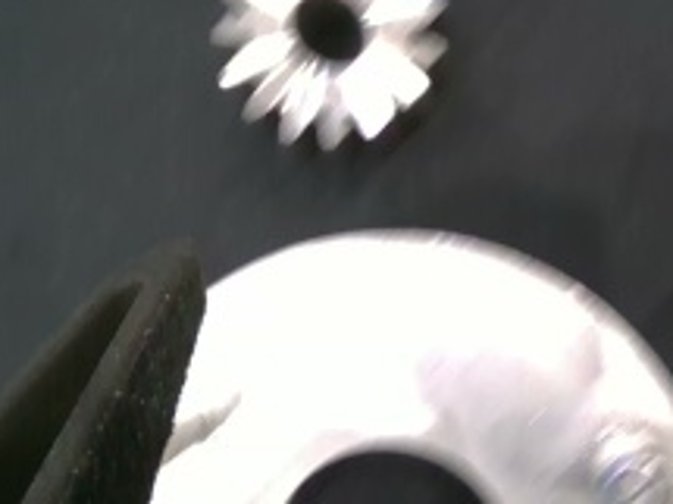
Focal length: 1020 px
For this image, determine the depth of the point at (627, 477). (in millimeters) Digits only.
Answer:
205
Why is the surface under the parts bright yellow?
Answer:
The surface isn't yellow; it is dark grey.
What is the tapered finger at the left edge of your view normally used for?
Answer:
Gripping and holding objects.
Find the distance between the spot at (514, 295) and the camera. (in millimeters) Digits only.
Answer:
212
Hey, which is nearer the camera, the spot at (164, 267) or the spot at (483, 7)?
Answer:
spot at (164, 267)
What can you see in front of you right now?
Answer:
I see a white toothed, gear-like part and a shiny round white piece with a hole on a dark surface, with a black gripper finger at the left.
